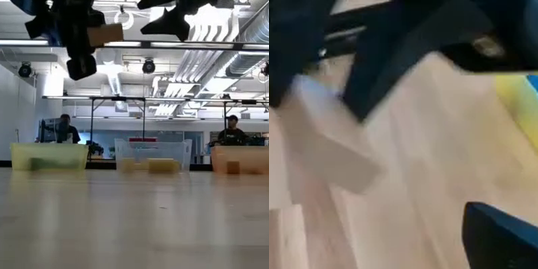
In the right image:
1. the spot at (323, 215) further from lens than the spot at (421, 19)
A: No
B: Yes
B
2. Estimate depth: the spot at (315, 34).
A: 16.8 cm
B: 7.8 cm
A
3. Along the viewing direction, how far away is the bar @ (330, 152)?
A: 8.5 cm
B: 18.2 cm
B
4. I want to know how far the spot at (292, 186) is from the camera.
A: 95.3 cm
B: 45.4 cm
B
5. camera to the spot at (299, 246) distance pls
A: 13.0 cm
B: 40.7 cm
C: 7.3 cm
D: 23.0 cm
B
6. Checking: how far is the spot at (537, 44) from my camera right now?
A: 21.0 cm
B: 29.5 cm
A
